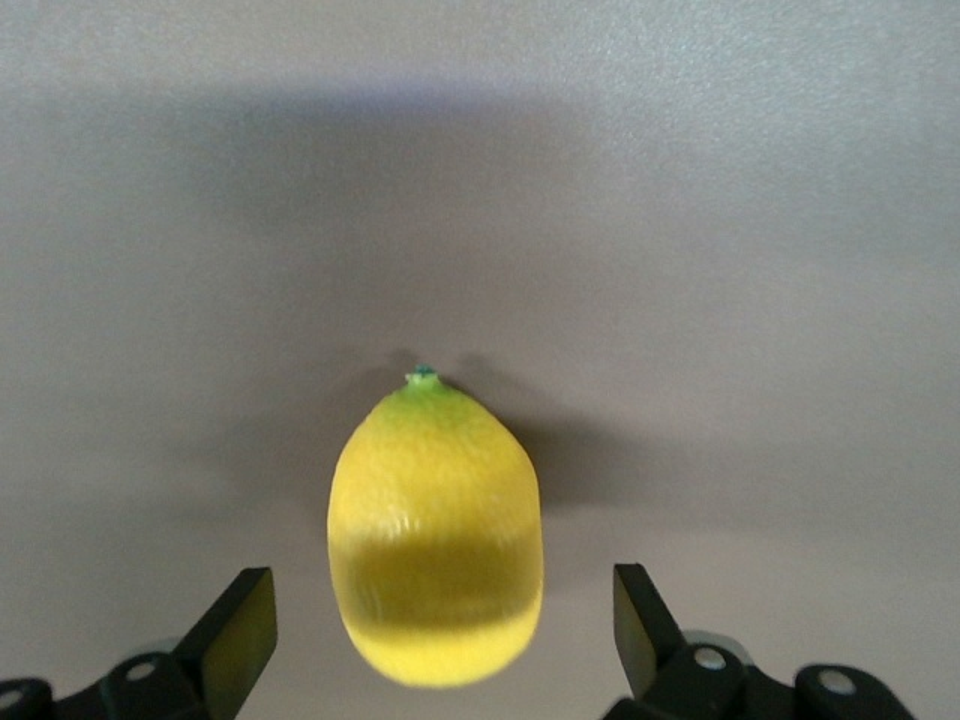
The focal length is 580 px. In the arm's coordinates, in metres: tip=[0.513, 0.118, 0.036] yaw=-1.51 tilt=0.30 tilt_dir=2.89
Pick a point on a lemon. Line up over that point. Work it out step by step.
Lemon: pixel (435, 533)
Where the gripper would land: (445, 573)
Error right in the picture ≈ 0.000 m
Error up in the picture ≈ 0.023 m
Picture right, in the arm's axes = (cos(yaw), sin(yaw)) = (cos(-1.51), sin(-1.51)) = (0.061, -0.998)
Picture up, in the arm's axes = (-sin(yaw), cos(yaw)) = (0.998, 0.061)
Move = error right × picture right + error up × picture up = 0.000 × (0.061, -0.998) + 0.023 × (0.998, 0.061) = (0.023, 0.001) m
Goal = tip + move = (0.513, 0.118) + (0.023, 0.001) = (0.536, 0.119) m
Length of the move = √(0.023² + 0.001²) = 0.023 m
Lined up before the move (within 0.02 m)? 0.023 ≥ 0.02, so no
